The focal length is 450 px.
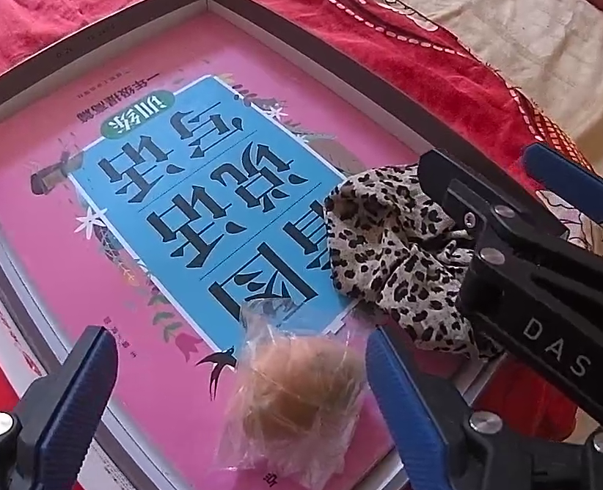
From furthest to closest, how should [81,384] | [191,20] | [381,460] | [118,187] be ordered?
[191,20] > [118,187] > [381,460] > [81,384]

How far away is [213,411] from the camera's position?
7.23 inches

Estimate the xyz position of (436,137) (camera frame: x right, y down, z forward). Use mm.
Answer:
(79, -60, 247)

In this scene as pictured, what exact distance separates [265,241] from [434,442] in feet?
0.517

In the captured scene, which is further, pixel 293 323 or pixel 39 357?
pixel 293 323

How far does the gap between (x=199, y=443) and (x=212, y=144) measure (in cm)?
16.0

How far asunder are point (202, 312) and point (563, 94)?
0.342m

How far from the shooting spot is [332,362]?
160 mm

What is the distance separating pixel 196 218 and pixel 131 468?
12.6 cm

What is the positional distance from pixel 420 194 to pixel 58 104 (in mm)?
225

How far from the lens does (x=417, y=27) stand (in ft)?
1.035

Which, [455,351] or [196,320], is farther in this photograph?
[196,320]

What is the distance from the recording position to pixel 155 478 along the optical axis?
16.2 centimetres

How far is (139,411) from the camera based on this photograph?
0.585 feet

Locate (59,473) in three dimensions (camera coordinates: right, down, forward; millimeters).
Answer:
(-45, 46, 71)

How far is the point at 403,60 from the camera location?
29.7 centimetres

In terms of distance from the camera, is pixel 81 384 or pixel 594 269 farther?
pixel 594 269

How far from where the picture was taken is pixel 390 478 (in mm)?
164

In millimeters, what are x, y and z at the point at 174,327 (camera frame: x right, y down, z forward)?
(-57, 38, 198)

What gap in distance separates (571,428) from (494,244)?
7.24 inches

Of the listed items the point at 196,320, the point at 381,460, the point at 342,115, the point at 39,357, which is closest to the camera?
the point at 39,357

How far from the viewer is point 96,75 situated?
0.263m

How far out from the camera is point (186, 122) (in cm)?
25.5
